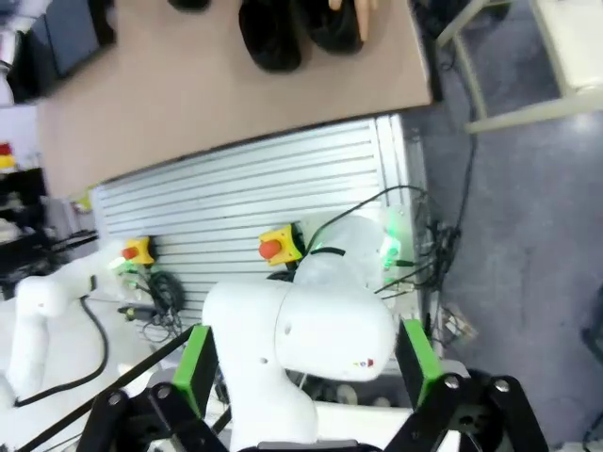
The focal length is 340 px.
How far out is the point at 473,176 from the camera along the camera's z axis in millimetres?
1249

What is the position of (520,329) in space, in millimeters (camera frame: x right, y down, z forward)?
(1011, 445, 1308)

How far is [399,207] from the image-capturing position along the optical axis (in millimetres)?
679

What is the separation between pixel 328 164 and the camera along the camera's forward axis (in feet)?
2.359

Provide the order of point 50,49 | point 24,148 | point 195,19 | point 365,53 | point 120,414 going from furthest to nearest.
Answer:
point 24,148
point 50,49
point 195,19
point 365,53
point 120,414

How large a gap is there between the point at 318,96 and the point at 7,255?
300.6cm

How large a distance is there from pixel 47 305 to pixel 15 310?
0.348 metres

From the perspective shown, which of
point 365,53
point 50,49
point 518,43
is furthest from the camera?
point 518,43

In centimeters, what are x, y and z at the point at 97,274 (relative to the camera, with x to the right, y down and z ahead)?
(-62.7, 12.9, 92.5)

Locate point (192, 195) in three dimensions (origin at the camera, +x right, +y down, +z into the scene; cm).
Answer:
(-29.0, -10.0, 88.7)

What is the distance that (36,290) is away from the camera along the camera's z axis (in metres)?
0.720

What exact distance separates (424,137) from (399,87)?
87.4 centimetres

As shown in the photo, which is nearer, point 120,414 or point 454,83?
point 120,414

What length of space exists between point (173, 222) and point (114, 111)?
1.178 ft

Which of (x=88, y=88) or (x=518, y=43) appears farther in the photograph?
(x=518, y=43)

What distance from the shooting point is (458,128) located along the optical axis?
1225mm

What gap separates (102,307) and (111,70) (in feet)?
2.780

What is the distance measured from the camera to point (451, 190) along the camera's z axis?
1.298 meters

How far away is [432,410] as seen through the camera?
0.083m

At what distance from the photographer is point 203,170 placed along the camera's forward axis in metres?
0.851

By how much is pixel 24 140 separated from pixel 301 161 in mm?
3446

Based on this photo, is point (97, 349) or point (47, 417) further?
point (97, 349)

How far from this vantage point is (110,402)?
0.083 metres
